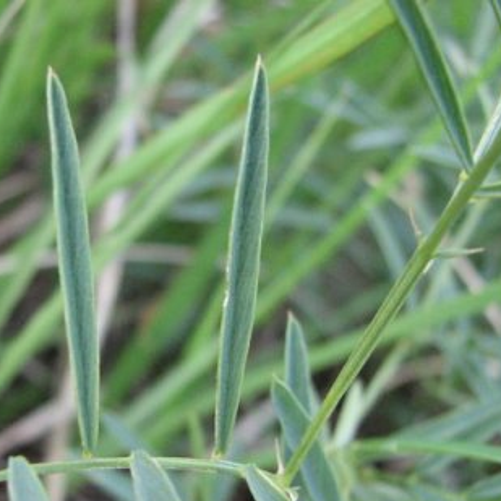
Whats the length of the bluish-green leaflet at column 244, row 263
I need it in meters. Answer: 0.025
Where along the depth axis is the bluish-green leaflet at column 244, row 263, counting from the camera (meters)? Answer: 0.102
